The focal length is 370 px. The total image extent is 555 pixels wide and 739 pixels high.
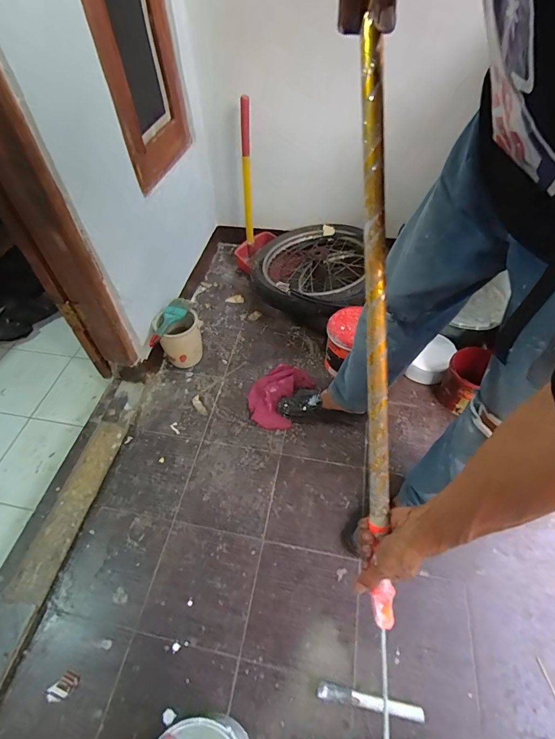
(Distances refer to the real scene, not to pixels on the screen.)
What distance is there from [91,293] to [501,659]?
1.326 meters

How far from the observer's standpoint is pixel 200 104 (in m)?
1.332

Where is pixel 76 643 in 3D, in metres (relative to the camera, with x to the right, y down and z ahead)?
(-0.462, 0.631, 0.833)

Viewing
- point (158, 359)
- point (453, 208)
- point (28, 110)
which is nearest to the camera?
point (453, 208)

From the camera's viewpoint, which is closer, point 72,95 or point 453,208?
point 453,208

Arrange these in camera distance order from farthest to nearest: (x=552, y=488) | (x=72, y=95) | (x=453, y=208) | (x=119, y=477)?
(x=119, y=477) > (x=72, y=95) > (x=453, y=208) > (x=552, y=488)

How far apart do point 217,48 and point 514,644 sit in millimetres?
1929

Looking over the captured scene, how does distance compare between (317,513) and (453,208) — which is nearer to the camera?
(453,208)

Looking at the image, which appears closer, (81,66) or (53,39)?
(53,39)

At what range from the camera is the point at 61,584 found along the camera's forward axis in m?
0.901

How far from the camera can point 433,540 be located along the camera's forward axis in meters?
0.438

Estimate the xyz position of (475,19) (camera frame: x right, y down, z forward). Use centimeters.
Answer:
(55.4, -98.5, 105.5)

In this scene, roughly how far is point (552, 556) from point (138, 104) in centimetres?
166.8

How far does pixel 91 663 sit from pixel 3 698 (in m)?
0.177

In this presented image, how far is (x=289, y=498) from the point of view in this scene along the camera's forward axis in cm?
103.9

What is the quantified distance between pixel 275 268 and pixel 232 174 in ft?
1.402

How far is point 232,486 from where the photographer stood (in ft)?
3.469

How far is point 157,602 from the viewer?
2.895 ft

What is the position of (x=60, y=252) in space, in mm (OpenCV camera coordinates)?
(-547, -296, 917)

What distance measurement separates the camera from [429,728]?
2.442ft

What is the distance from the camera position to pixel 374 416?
0.479m

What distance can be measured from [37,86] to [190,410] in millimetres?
883

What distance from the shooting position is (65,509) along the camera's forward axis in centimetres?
101.3
